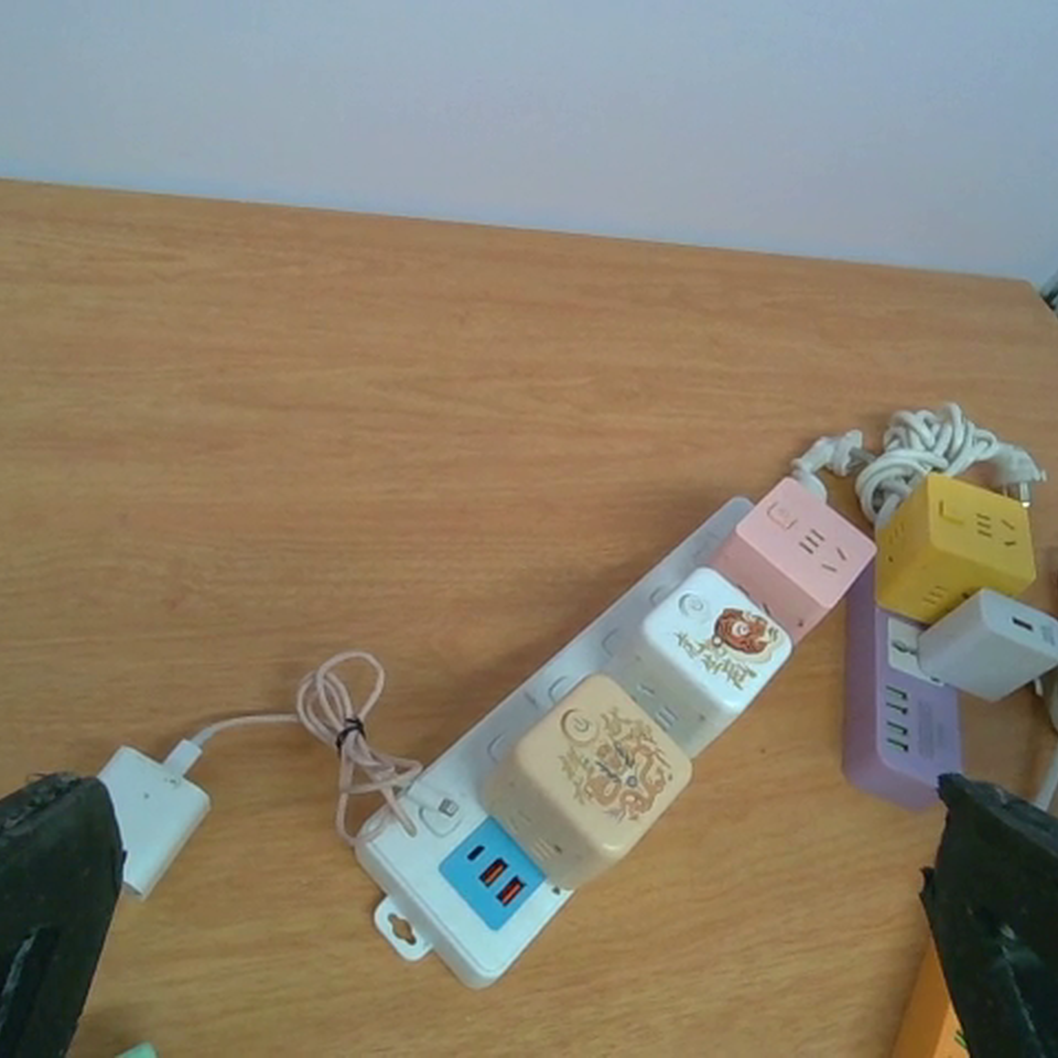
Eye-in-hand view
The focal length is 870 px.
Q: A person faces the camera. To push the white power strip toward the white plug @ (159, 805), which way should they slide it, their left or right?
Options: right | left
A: right
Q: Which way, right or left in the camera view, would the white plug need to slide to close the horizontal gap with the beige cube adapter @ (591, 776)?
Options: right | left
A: right
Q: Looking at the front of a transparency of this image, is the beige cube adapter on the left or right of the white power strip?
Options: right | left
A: right
